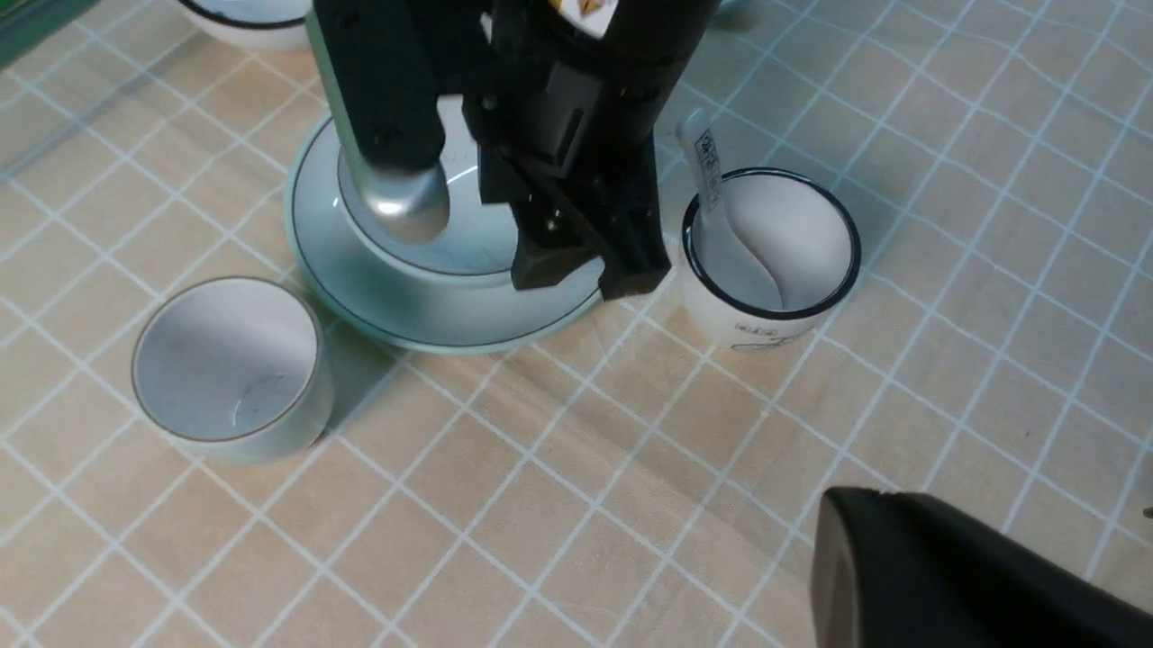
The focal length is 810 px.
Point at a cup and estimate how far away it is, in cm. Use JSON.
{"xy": [226, 369], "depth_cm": 37.2}
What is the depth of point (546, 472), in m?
0.382
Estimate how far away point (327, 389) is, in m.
0.340
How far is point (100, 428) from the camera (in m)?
0.381
